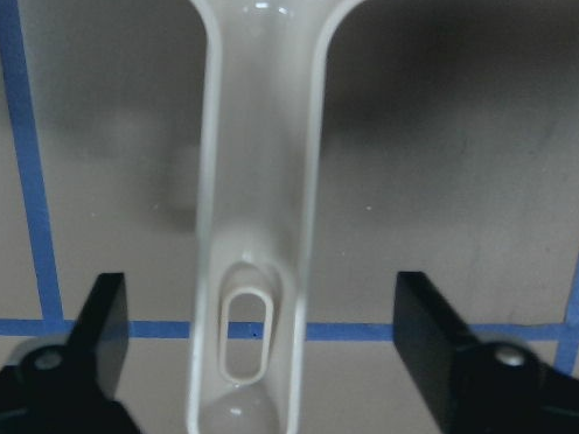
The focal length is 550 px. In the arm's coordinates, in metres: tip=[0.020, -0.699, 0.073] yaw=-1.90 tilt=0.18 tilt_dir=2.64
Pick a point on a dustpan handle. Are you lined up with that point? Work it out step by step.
Dustpan handle: at (257, 225)
Going straight down, the gripper lands at: (262, 287)
Gap right in the picture ~ -0.001 m
Gap up in the picture ~ 0.025 m
Picture right, in the arm's axes = (cos(yaw), sin(yaw)) = (cos(-1.90), sin(-1.90)) = (-0.323, -0.946)
Picture up, in the arm's axes = (-sin(yaw), cos(yaw)) = (0.946, -0.323)
Move = gap right * picture right + gap up * picture up = -0.001 * (-0.323, -0.946) + 0.025 * (0.946, -0.323) = (0.024, -0.007) m
New position = tip + move = (0.020, -0.699) + (0.024, -0.007) = (0.044, -0.706) m
Length of the move = sqrt(0.024**2 + (-0.007)**2) = 0.025 m
Lined up (within 0.02 m)? 0.025 >= 0.02, so no
